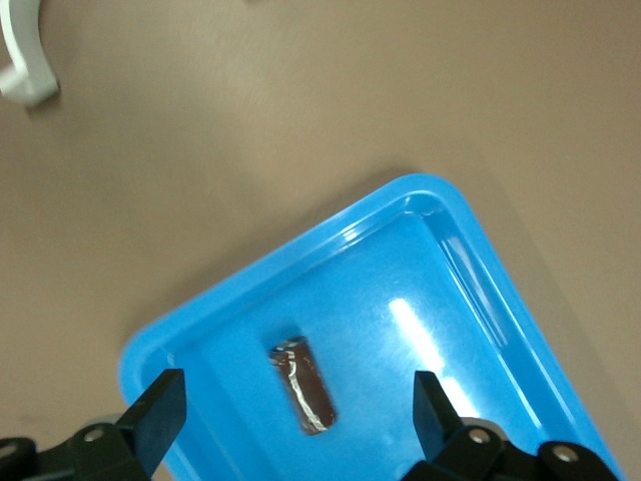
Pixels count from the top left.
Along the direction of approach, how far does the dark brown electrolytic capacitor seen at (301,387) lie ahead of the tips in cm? 10.1 centimeters
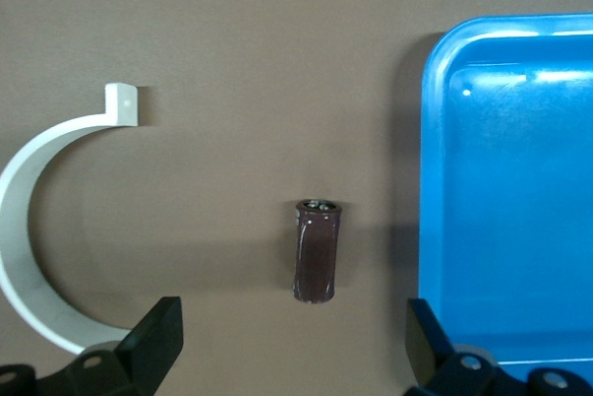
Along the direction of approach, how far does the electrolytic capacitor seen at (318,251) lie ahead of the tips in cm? 7.6 centimeters
